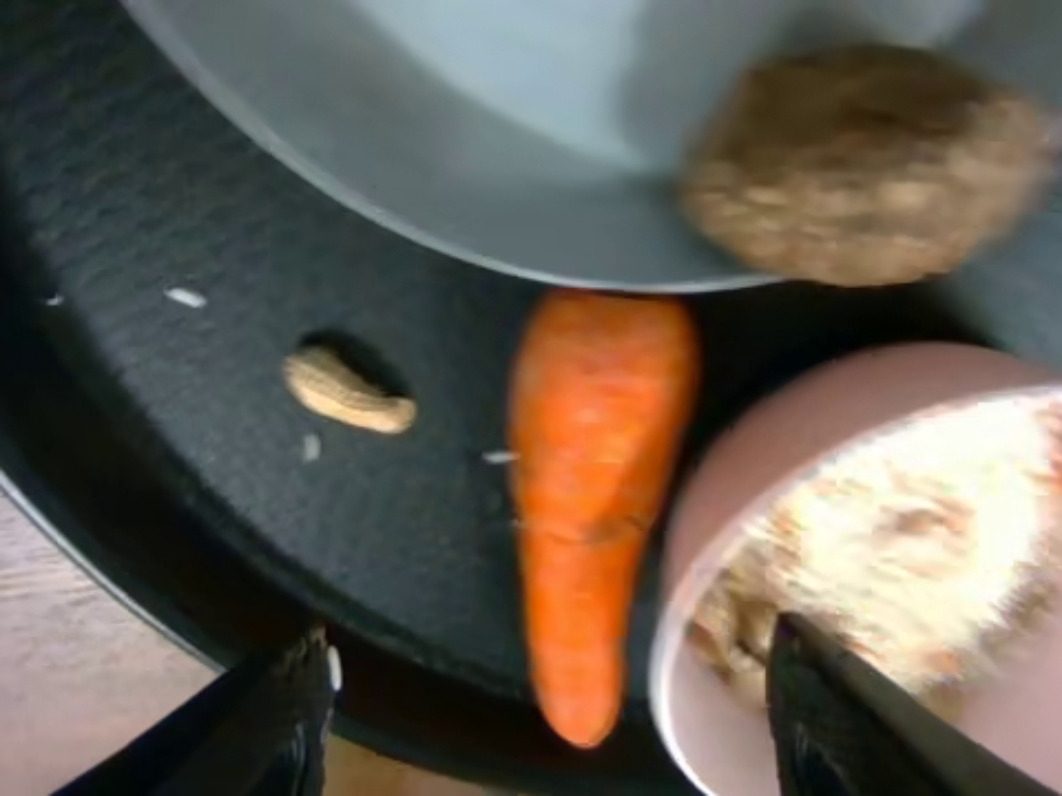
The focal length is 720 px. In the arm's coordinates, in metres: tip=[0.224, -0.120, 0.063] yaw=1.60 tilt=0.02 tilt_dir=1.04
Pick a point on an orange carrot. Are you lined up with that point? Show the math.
Orange carrot: pixel (587, 522)
Spot straight below the gripper: (546, 467)
Error right in the picture ≈ 0.009 m
Error up in the picture ≈ -0.013 m
Picture right, in the arm's axes = (cos(yaw), sin(yaw)) = (cos(1.60), sin(1.60)) = (-0.029, 1.000)
Picture up, in the arm's axes = (-sin(yaw), cos(yaw)) = (-1.000, -0.029)
Move = error right · picture right + error up · picture up = 0.009 · (-0.029, 1.000) + (-0.013) · (-1.000, -0.029) = (0.013, 0.009) m
New position = tip + move = (0.224, -0.120) + (0.013, 0.009) = (0.237, -0.111) m
Distance to move = √(0.013² + 0.009²) = 0.016 m
Lined up (within 0.02 m)? 0.016 < 0.02, so yes
